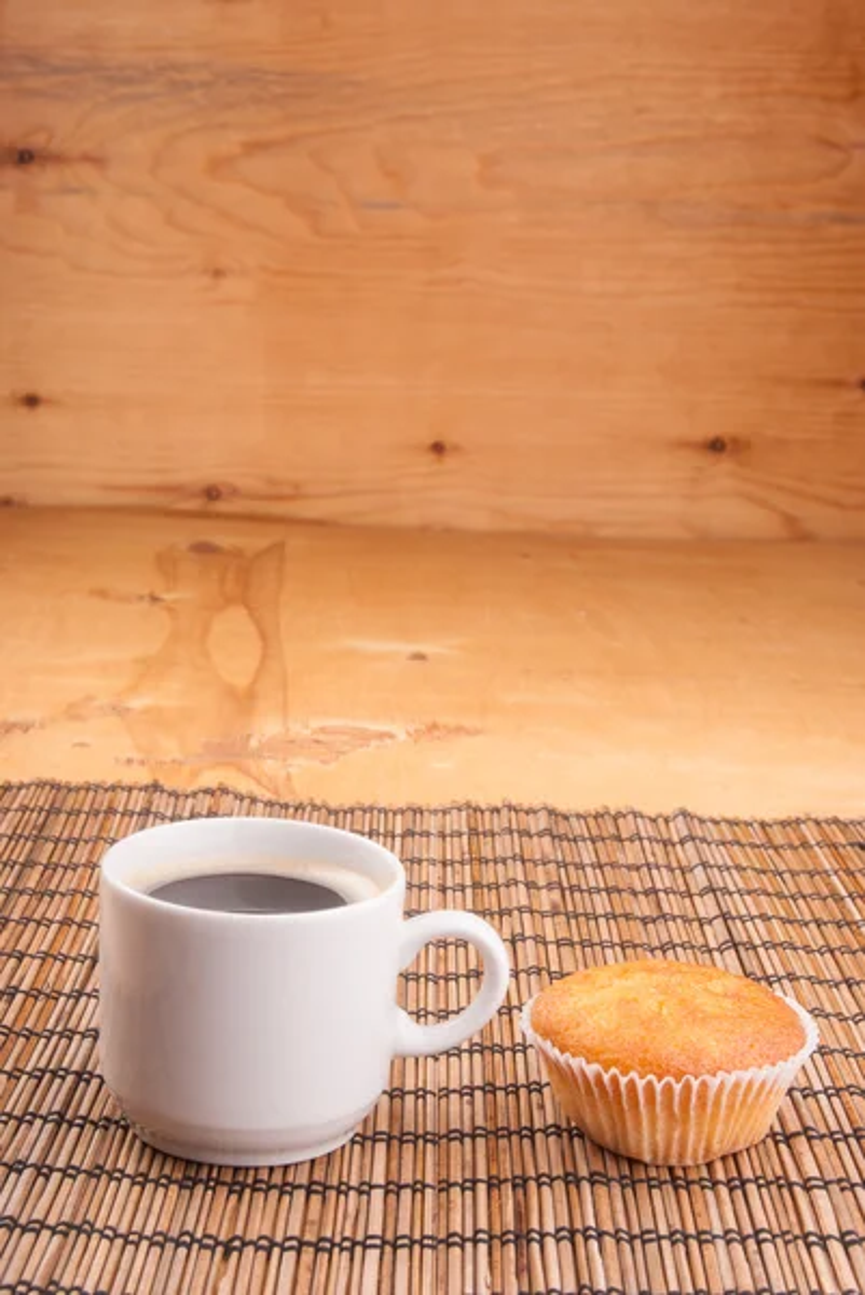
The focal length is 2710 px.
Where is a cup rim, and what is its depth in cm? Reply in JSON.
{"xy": [242, 825], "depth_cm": 70.8}
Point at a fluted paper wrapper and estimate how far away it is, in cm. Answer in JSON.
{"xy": [671, 1103], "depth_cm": 66.2}
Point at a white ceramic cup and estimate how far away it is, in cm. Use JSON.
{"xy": [264, 991], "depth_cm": 65.1}
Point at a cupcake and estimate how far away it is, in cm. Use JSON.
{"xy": [669, 1056], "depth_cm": 66.8}
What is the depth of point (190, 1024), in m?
0.650
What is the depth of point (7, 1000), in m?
0.762
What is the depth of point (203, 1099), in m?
0.650
